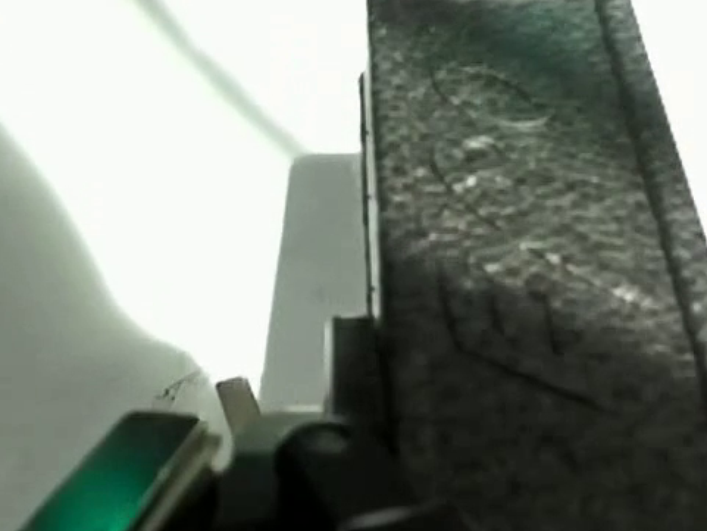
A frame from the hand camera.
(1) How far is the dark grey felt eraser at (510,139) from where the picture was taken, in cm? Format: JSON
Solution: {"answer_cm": 16.6}
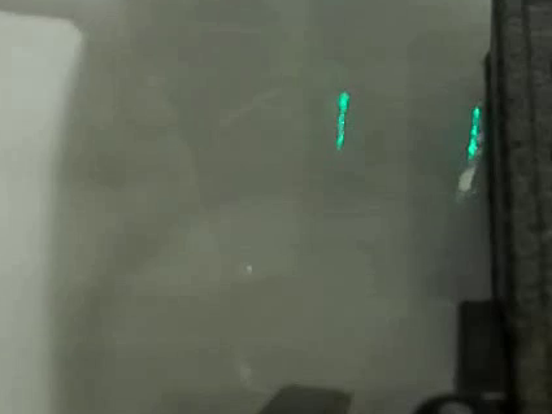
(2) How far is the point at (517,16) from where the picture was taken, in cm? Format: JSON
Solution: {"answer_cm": 17.5}
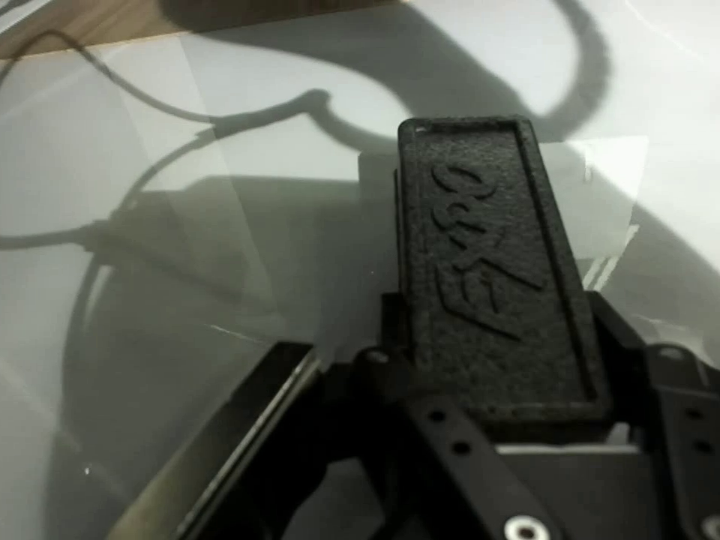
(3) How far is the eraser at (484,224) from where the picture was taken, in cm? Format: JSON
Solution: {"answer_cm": 16.1}
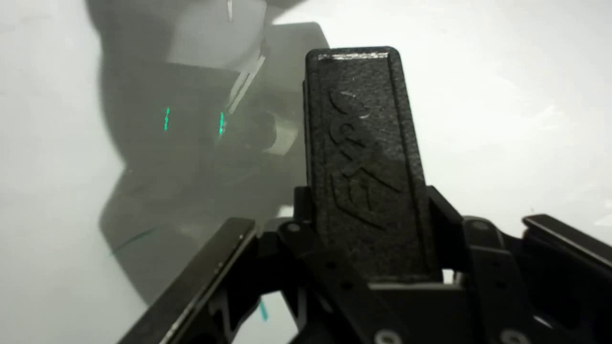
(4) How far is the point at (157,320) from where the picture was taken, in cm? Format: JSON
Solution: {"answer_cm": 8.0}
